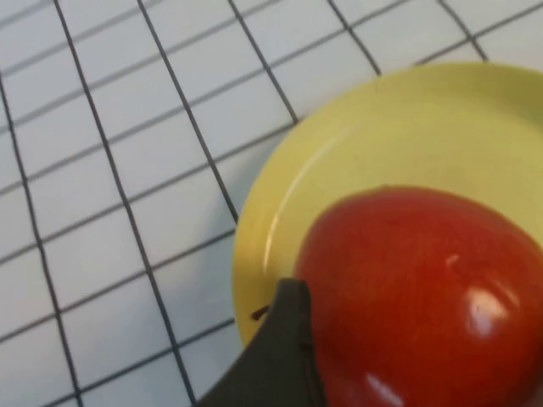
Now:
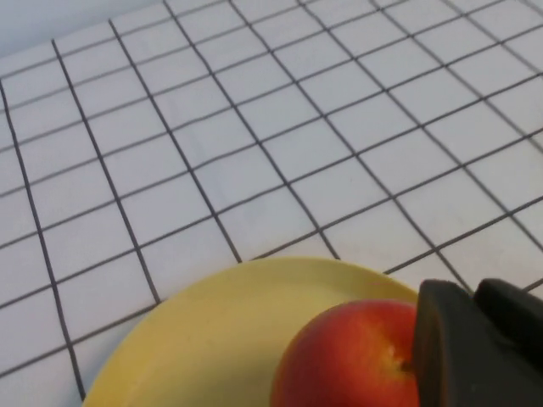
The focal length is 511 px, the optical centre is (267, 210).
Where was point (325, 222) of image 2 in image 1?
[477, 29]
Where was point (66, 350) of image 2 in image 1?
[209, 168]
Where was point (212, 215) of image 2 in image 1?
[345, 29]
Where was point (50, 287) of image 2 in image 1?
[183, 109]
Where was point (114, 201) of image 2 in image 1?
[235, 19]
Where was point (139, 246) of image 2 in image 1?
[269, 65]
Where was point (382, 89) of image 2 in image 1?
out of view
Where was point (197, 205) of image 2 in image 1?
[326, 18]
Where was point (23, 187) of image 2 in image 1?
[138, 10]
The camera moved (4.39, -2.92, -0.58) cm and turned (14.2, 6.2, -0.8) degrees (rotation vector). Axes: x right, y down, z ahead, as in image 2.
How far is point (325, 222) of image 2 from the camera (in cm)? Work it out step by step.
Same point in image 1: (477, 29)
Lens distortion: small
Corrected for the turn = (477, 29) rotated by (-14.2, -6.2, 0.8) degrees = (407, 169)
Shift in x = 407 − 325 = 82 px
Pixels from centre = 407 − 267 = 140 px
Depth = (focal length × move right − pixels from centre × move ahead) / shift = (511 × 4.39 − 140 × (-0.58)) / 82 = (2243.29 − (-81.2)) / 82 = 2324.49 / 82 = 28.3 cm
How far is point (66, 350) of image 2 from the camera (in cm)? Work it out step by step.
Same point in image 1: (209, 168)
Lens distortion: small
Corrected for the turn = (209, 168) rotated by (-14.2, -6.2, 0.8) degrees = (151, 295)
Shift in x = 151 − 66 = 85 px
Pixels from centre = 151 − 267 = -116 px
Depth = (focal length × move right − pixels from centre × move ahead) / shift = (511 × 4.39 − (-116) × (-0.58)) / 85 = (2243.29 − 67.28) / 85 = 2176.01 / 85 = 25.6 cm
